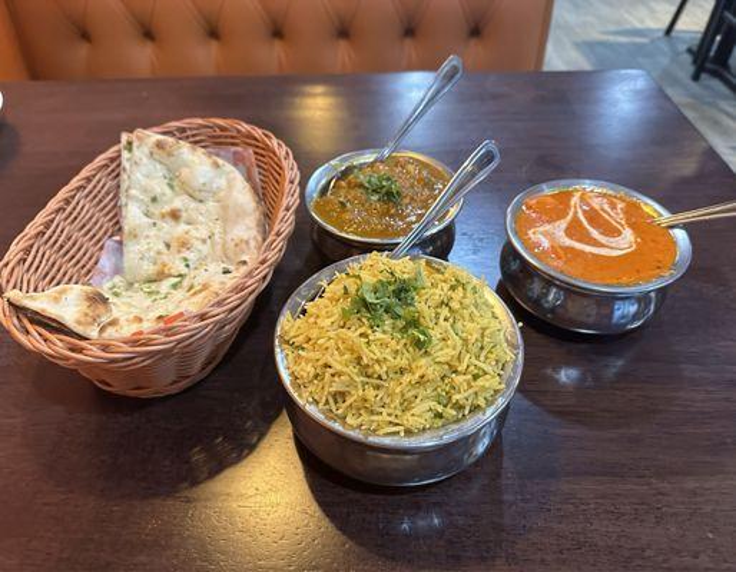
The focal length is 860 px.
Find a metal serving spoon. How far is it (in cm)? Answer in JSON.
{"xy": [411, 120], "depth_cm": 66.4}
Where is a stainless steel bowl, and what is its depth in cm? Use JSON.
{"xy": [394, 449], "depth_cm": 46.4}
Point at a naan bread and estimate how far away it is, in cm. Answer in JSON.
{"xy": [162, 242], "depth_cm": 61.2}
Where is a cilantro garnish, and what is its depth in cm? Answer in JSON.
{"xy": [391, 306], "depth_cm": 50.0}
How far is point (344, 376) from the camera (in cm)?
48.1
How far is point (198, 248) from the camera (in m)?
0.610
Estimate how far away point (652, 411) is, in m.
0.544
